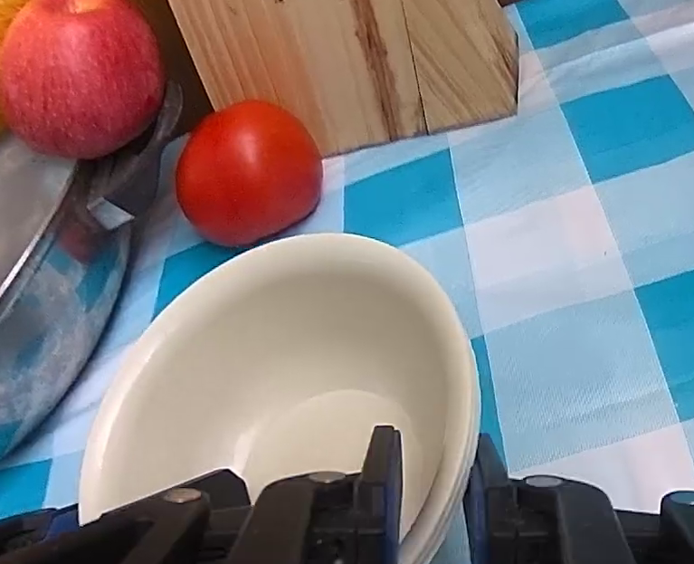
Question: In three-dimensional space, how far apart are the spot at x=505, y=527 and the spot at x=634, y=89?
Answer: About 0.253 metres.

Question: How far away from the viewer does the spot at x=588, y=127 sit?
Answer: About 0.282 metres.

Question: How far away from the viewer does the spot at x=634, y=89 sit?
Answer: About 0.284 metres.

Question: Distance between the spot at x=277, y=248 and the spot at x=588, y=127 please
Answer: About 0.172 metres.

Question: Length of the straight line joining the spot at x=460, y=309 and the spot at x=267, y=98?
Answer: About 0.154 metres.

